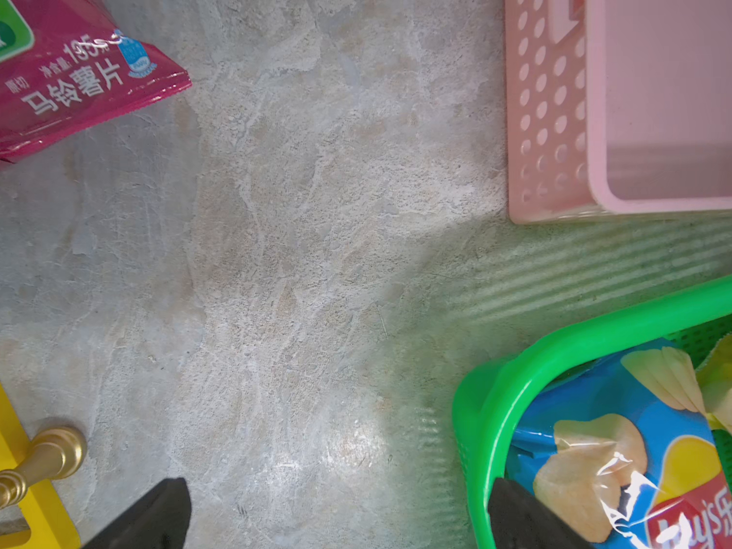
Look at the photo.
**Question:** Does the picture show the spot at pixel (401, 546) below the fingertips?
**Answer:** yes

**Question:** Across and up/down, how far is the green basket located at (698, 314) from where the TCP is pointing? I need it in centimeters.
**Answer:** right by 16 centimeters, up by 2 centimeters

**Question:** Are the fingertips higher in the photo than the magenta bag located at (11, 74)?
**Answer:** no

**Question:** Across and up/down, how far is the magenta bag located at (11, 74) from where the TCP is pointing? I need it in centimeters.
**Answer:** left by 15 centimeters, up by 11 centimeters

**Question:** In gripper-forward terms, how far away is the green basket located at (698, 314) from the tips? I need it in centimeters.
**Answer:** 7 centimeters

